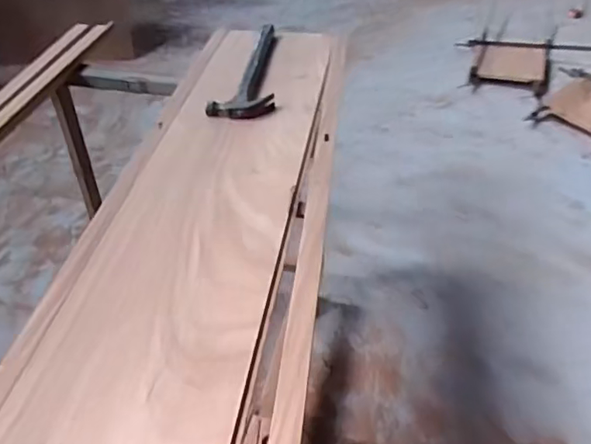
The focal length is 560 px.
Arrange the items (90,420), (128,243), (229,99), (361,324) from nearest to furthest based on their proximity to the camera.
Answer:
1. (90,420)
2. (128,243)
3. (229,99)
4. (361,324)

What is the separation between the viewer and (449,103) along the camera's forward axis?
2473 mm

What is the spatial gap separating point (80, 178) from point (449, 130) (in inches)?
59.78

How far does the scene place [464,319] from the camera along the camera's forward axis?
161.7 centimetres

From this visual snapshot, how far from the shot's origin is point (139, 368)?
0.698 m

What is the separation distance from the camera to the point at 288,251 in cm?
85.4

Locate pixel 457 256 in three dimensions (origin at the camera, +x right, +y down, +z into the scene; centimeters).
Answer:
(53.5, 11.4, 185.9)

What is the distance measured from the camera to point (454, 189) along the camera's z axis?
2.090 metres

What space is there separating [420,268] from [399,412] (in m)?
0.517

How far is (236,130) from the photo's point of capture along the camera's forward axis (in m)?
1.076

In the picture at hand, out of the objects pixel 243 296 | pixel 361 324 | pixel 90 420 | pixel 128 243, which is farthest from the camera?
pixel 361 324

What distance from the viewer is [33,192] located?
214.0cm

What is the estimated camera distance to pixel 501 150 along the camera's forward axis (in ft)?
7.335

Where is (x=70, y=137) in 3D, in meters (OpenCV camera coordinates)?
(-0.589, -0.223, 1.474)

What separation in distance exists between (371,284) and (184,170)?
91.4 centimetres

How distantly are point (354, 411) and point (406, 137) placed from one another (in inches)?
50.07

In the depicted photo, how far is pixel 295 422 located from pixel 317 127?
607 millimetres

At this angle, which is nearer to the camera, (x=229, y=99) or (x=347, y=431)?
(x=229, y=99)

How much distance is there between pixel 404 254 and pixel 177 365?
1.268 m

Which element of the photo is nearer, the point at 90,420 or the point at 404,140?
the point at 90,420

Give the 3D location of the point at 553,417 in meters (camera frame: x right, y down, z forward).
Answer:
(0.652, 0.495, 1.420)

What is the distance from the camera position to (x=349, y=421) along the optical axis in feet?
4.672

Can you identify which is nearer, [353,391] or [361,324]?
[353,391]
